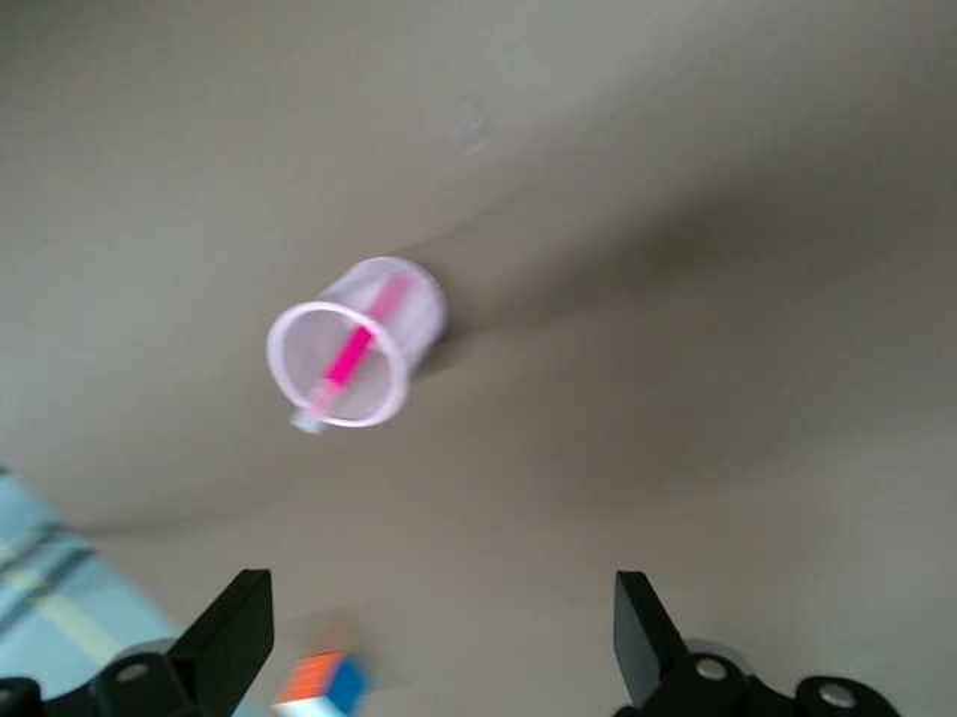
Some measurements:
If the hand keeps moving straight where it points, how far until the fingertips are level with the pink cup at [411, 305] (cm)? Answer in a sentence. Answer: To be level with the pink cup at [411, 305], the gripper must still advance 22.7 cm.
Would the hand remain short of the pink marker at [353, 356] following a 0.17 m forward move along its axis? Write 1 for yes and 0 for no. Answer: 1
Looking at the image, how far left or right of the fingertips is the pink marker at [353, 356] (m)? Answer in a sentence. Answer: The lateral shift required before the jaws line up with the pink marker at [353, 356] is 0.078 m to the left.
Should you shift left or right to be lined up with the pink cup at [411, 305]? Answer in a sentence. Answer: Aligning the TCP with the pink cup at [411, 305] requires a shift to the left.
